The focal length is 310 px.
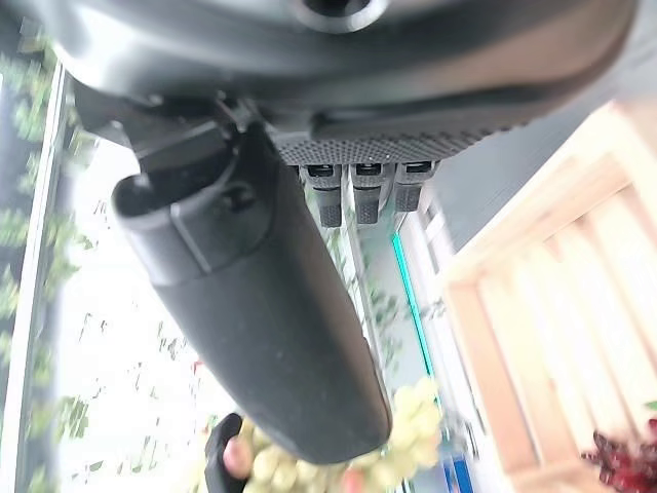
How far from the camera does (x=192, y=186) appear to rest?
0.051m

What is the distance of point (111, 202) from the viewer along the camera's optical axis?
0.053 meters

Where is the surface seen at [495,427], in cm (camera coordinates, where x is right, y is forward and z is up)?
(26.0, 46.8, -25.9)

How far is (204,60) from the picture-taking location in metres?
0.040

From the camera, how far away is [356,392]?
84mm

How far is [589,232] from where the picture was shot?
14.49 inches

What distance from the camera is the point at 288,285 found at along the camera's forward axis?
0.062 metres

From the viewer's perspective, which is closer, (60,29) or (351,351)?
(60,29)

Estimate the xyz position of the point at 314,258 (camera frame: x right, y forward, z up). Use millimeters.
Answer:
(-2, 67, 0)

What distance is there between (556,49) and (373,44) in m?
0.025

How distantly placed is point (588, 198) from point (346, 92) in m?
0.398

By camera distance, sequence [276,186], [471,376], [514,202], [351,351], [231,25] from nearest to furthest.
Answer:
[231,25] → [276,186] → [351,351] → [514,202] → [471,376]

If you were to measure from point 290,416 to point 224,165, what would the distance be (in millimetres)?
63

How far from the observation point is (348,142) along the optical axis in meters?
0.074

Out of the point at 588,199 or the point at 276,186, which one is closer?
the point at 276,186

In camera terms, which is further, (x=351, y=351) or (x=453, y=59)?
(x=351, y=351)

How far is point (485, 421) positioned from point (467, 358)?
0.093 metres

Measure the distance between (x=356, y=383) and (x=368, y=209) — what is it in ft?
0.370

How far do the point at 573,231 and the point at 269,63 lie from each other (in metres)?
0.473

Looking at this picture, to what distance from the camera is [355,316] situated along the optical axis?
3.33 inches

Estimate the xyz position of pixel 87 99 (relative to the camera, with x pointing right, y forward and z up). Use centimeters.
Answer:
(-3.7, 4.7, 2.5)

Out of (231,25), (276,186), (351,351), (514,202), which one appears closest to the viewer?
(231,25)

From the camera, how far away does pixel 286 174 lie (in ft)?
0.200
